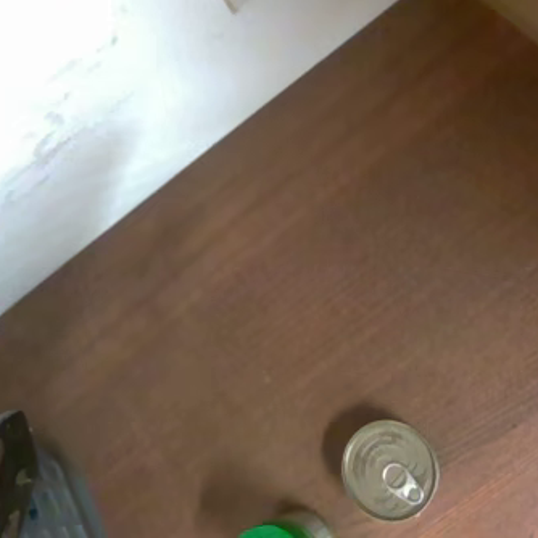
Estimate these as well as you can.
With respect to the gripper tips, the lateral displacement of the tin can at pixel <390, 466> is 6.2 centimetres to the right.
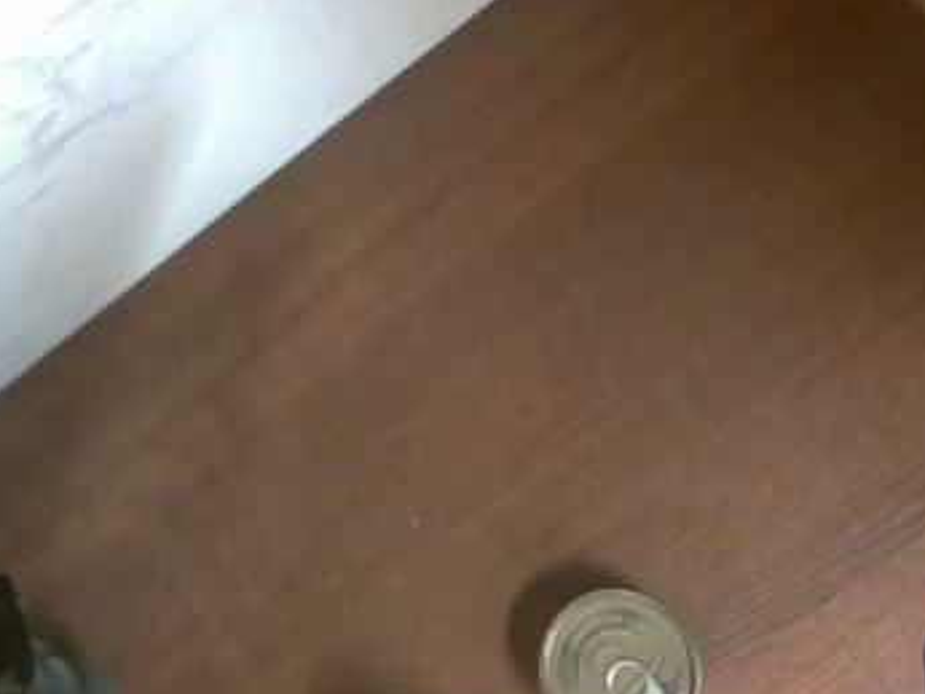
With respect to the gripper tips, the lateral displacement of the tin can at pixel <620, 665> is 6.2 centimetres to the right.
